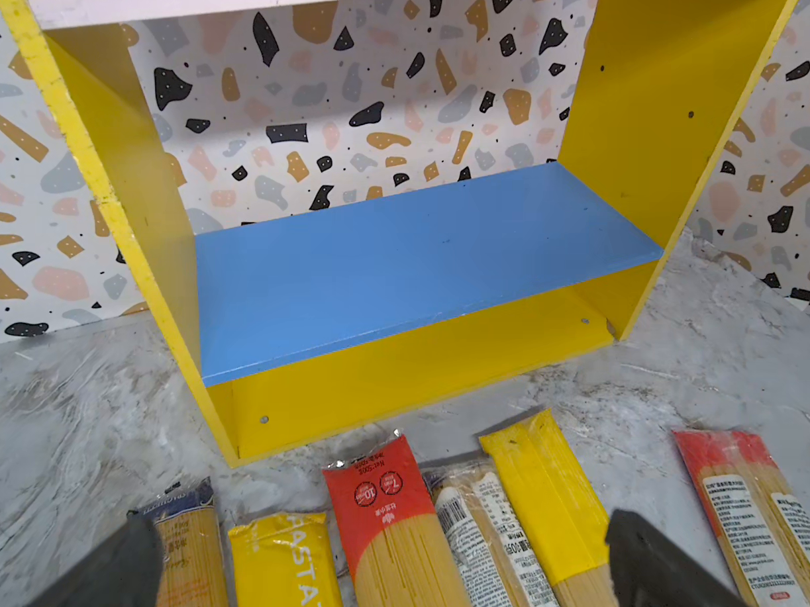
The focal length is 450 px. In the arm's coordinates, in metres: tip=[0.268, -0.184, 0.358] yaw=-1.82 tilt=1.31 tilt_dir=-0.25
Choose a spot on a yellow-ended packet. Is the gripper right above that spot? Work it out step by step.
Yellow-ended packet: pixel (283, 555)
Where the gripper would land: below the picture
Offset right in the picture: about -0.087 m
Offset up in the picture: about 0.113 m
Picture right, in the arm's axes = (cos(yaw), sin(yaw)) = (cos(-1.82), sin(-1.82)) = (-0.247, -0.969)
Picture up, in the arm's axes = (-sin(yaw), cos(yaw)) = (0.969, -0.247)
Move = offset right * picture right + offset up * picture up = -0.087 * (-0.247, -0.969) + 0.113 * (0.969, -0.247) = (0.131, 0.056) m
New position = tip + move = (0.268, -0.184) + (0.131, 0.056) = (0.399, -0.128) m
Length of the move = sqrt(0.131^2 + 0.056^2) = 0.142 m
Lined up (within 0.02 m)? 0.142 >= 0.02, so no
